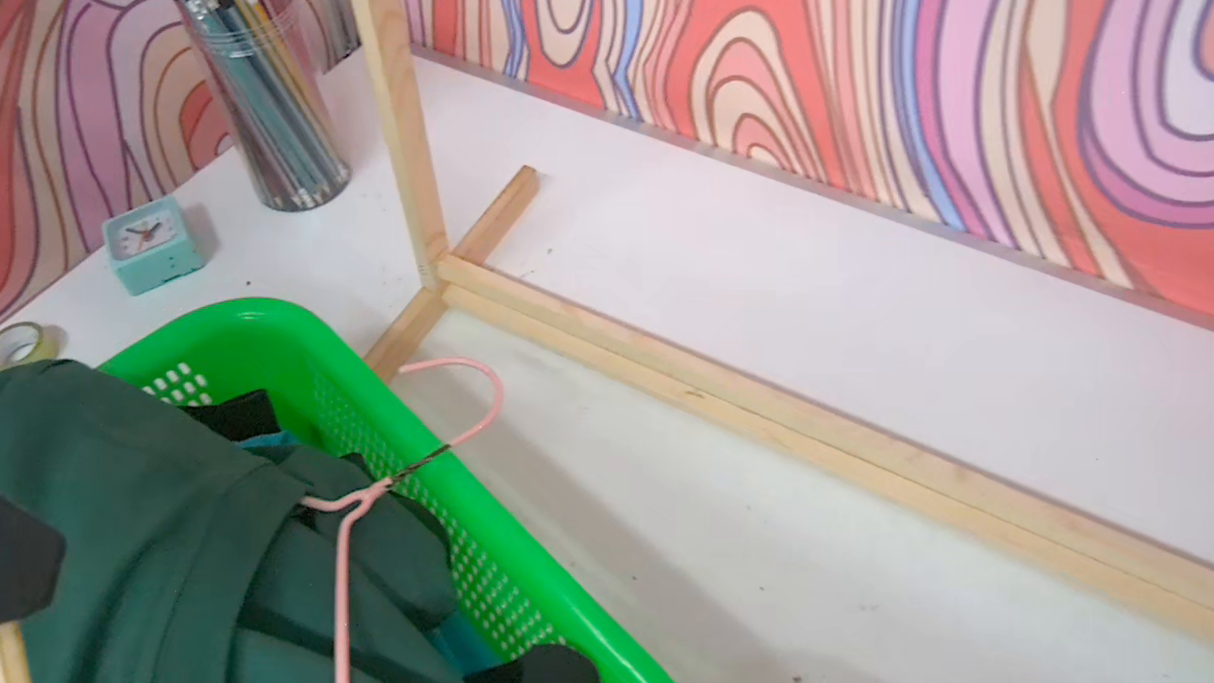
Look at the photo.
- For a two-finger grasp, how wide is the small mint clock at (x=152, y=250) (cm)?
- 6 centimetres
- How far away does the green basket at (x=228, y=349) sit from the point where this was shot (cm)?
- 41 centimetres
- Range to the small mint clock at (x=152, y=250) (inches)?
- 21 inches
